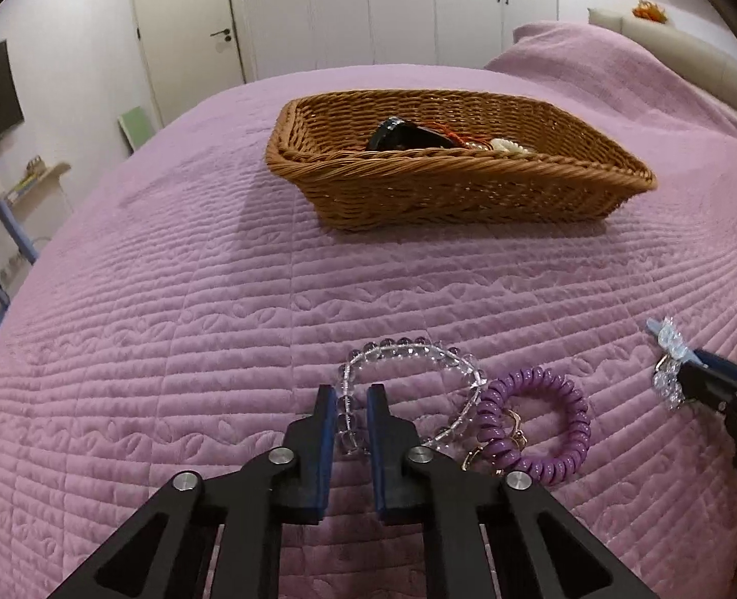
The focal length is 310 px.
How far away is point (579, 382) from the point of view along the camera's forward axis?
0.392ft

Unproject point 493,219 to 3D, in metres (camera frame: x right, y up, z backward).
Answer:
(0.085, 0.055, -0.198)

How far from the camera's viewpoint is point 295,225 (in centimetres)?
20.5

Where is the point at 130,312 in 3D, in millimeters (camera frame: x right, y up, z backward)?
(-150, -7, -157)

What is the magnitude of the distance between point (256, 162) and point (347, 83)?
524mm

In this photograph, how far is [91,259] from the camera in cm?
20.7

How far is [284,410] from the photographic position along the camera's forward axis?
0.387 ft

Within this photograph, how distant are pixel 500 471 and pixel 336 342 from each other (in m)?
0.09

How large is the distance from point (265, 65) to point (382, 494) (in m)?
2.14

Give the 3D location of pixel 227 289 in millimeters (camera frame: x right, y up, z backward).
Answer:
(-80, 6, -166)

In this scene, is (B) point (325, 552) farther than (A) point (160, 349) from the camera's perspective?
No

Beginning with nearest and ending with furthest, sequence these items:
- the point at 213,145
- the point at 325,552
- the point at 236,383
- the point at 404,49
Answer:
1. the point at 325,552
2. the point at 236,383
3. the point at 213,145
4. the point at 404,49

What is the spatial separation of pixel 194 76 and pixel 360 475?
110.82 inches

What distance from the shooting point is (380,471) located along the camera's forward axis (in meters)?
0.07

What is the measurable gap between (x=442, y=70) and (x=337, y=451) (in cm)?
120.9

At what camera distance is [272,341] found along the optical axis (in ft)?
0.46

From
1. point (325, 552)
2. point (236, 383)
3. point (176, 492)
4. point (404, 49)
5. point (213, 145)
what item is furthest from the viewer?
point (404, 49)

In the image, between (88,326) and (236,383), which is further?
(88,326)

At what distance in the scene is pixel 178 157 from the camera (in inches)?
14.15

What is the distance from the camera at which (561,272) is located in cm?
16.9

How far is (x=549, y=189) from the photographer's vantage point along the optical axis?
0.17 m

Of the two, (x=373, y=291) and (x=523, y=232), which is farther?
(x=523, y=232)

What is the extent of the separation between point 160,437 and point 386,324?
11.8 cm
